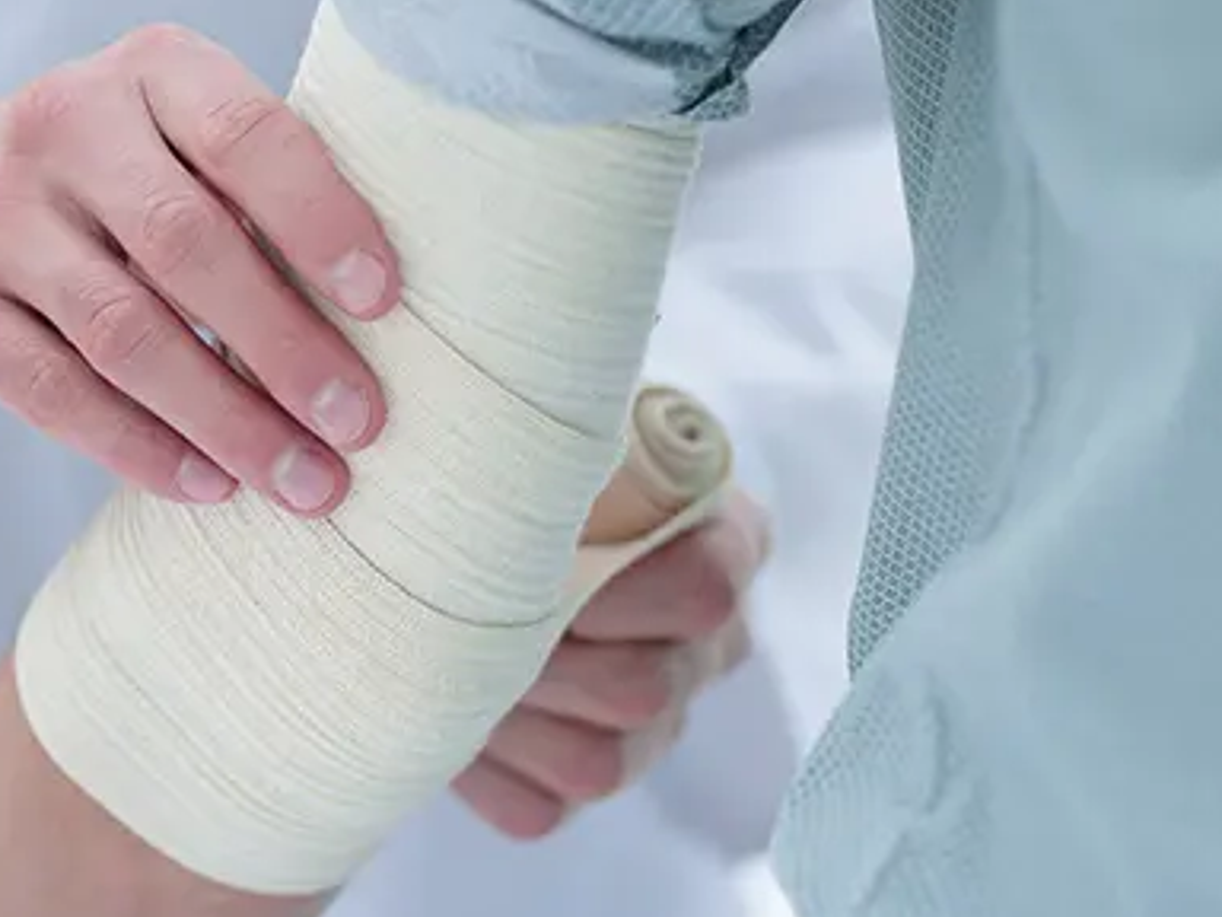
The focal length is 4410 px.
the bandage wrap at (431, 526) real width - 0.4ft
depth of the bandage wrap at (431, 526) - 4.1ft
